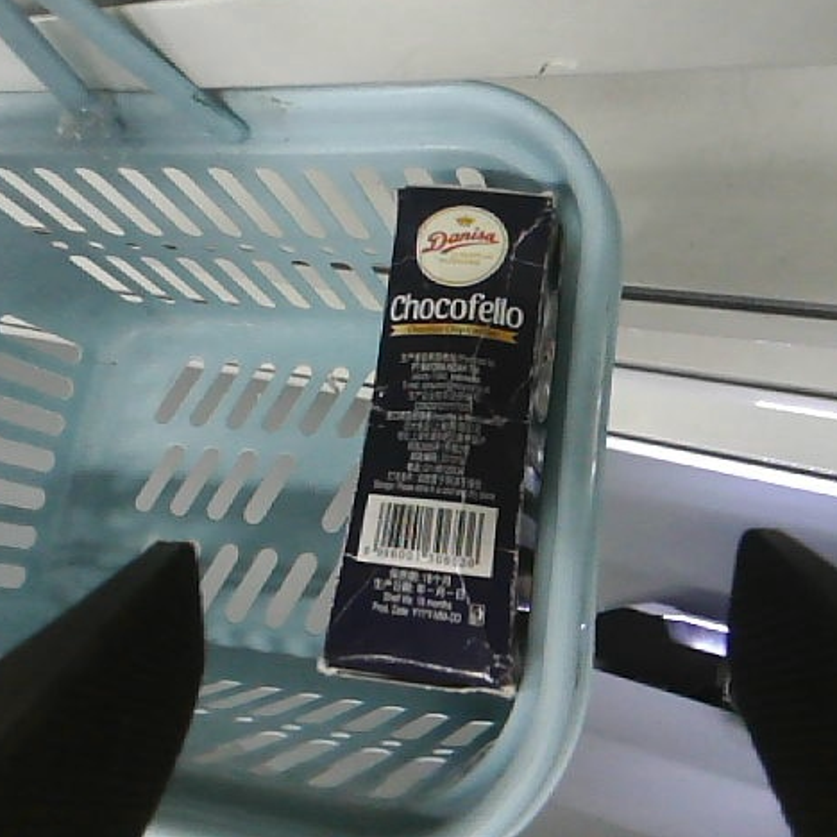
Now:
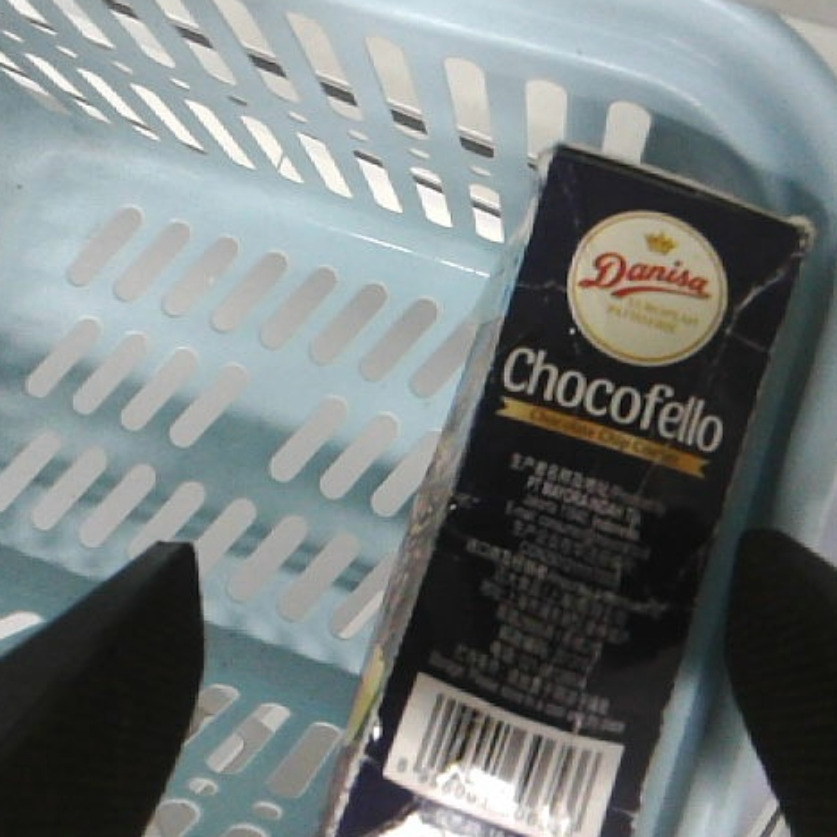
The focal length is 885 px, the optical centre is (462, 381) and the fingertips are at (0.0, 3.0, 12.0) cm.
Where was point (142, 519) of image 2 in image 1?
[233, 585]
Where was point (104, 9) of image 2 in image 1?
[150, 203]
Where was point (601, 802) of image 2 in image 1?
[489, 545]
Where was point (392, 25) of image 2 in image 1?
[314, 158]
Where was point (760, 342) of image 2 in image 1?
[535, 261]
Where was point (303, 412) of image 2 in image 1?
[340, 476]
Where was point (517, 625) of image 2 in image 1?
[419, 449]
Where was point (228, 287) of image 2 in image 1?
[271, 398]
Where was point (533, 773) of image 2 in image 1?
[442, 532]
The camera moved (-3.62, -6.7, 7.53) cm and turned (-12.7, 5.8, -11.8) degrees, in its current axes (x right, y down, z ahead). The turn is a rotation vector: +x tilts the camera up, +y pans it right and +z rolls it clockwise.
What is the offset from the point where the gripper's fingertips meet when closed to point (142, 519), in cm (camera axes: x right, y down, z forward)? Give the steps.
Same point in image 1: (233, 585)
Lens distortion: small
With the camera's turn undone = (233, 585) rotated by (12.7, -5.8, 11.8) degrees = (123, 329)
Shift in y = 329 − 519 = -190 px
Pixels from centre = 329 − 381 = -52 px
Depth = (focal length × move down − pixels from centre × move ahead) ÷ shift = (885 × (-6.7) − (-52) × 7.53) ÷ (-190) = (-5929.5 − (-391.56)) ÷ (-190) = -5537.94 ÷ (-190) = 29.1 cm
Right of the camera = (x − centre x) × depth ÷ focal length = (142 − 462) × 29.1 ÷ 885 = -10.5 cm
Down from the camera = (y − centre y) × depth ÷ focal length = (519 − 381) × 29.1 ÷ 885 = 4.5 cm
From the fingertips = (right, down, depth) − fingertips = (-10.5, 4.5, 29.1) − (0.0, 3.0, 12.0) = (-10.5, 1.5, 17.1) cm
Between the fingers? no
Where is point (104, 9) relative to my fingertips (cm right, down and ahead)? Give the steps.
Same point in image 1: (150, 203)
Lens distortion: small
With the camera's turn undone = (150, 203) rotated by (12.7, -5.8, 11.8) degrees = (85, -106)
Shift in y = -106 − 9 = -115 px
Pixels from centre = -106 − 381 = -487 px
Depth = (focal length × move down − pixels from centre × move ahead) ÷ shift = (885 × (-6.7) − (-487) × 7.53) ÷ (-115) = (-5929.5 − (-3667.11)) ÷ (-115) = -2262.39 ÷ (-115) = 19.7 cm
Right of the camera = (x − centre x) × depth ÷ focal length = (104 − 462) × 19.7 ÷ 885 = -8.0 cm
Down from the camera = (y − centre y) × depth ÷ focal length = (9 − 381) × 19.7 ÷ 885 = -8.3 cm
From the fingertips = (right, down, depth) − fingertips = (-8.0, -8.3, 19.7) − (0.0, 3.0, 12.0) = (-8.0, -11.3, 7.7) cm
Between the fingers? no
